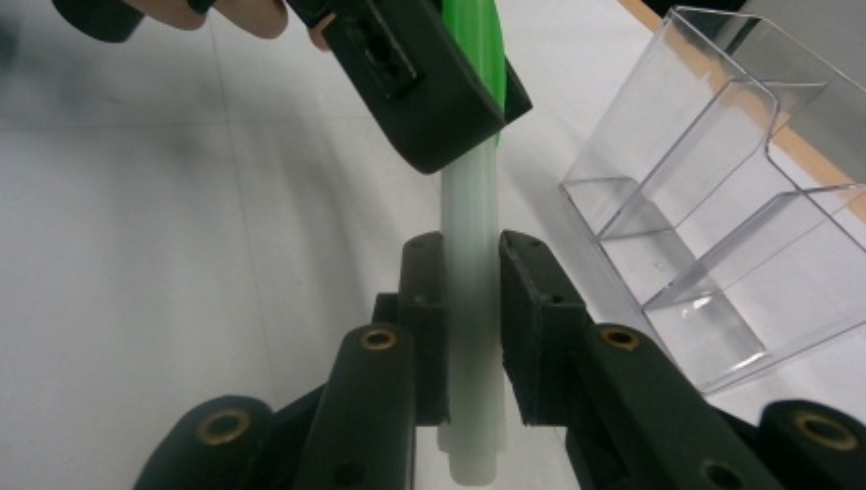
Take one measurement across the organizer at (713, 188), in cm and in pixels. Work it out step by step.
Real size ≈ 12.6 cm
Edge pixels: (647, 47), (837, 333)
Apparent size = √((837 - 647)² + (333 - 47)²) = 343 px
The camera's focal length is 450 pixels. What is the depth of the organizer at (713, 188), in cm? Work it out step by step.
Distance from the camera = focal length × real size / apparent size = 450 × 12.6 / 343 = 16.5 cm
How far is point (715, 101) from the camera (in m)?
0.162
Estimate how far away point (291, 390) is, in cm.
15.0
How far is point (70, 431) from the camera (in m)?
0.129
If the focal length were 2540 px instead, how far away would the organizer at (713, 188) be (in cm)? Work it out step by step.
Distance from the camera = focal length × real size / apparent size = 2540 × 12.6 / 343 = 93.3 cm
